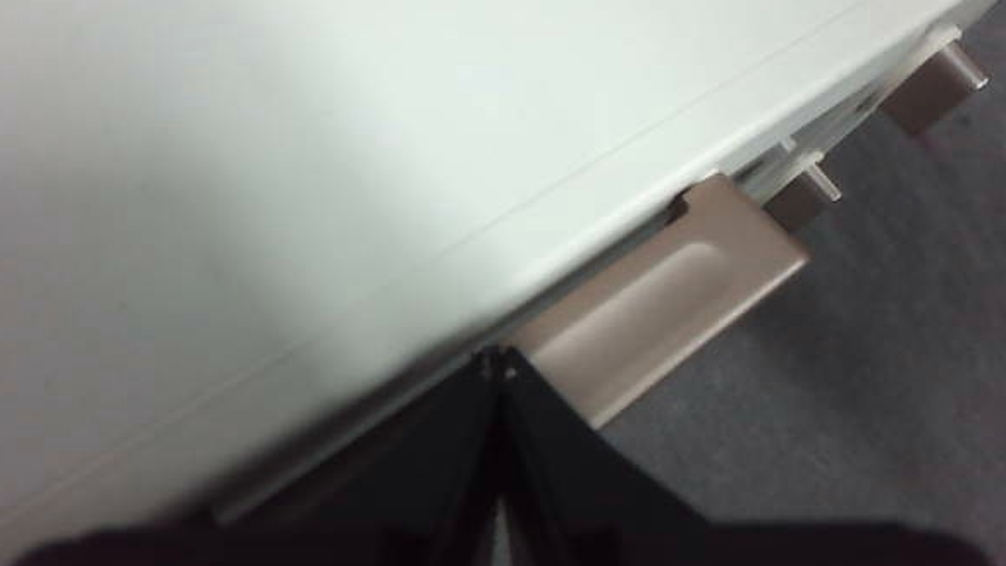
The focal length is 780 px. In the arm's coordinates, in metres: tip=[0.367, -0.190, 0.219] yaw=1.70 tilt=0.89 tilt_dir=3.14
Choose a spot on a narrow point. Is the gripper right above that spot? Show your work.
Narrow point: at (494, 374)
Spot straight below the gripper: (495, 419)
Gap right in the image ≈ -0.003 m
Gap up in the image ≈ 0.003 m
Image right, in the arm's axes = (cos(yaw), sin(yaw)) = (cos(1.70), sin(1.70)) = (-0.129, 0.992)
Image up, in the arm's axes = (-sin(yaw), cos(yaw)) = (-0.992, -0.129)
Move = gap right × image right + gap up × image up = -0.003 × (-0.129, 0.992) + 0.003 × (-0.992, -0.129) = (-0.003, -0.003) m
New position = tip + move = (0.367, -0.190) + (-0.003, -0.003) = (0.364, -0.193) m
Distance to move = √((-0.003)² + (-0.003)²) = 0.004 m
Lined up (within 0.02 m)? 0.004 < 0.02, so yes
